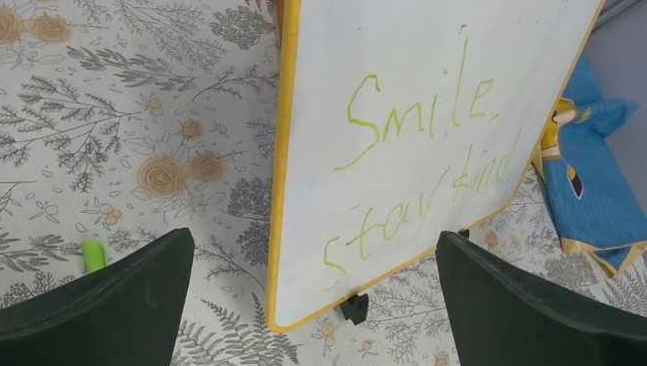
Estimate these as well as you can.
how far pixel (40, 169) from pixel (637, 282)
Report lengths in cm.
77.7cm

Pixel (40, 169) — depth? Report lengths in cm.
32.2cm

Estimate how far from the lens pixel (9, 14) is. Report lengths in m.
0.353m

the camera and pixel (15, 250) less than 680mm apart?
yep

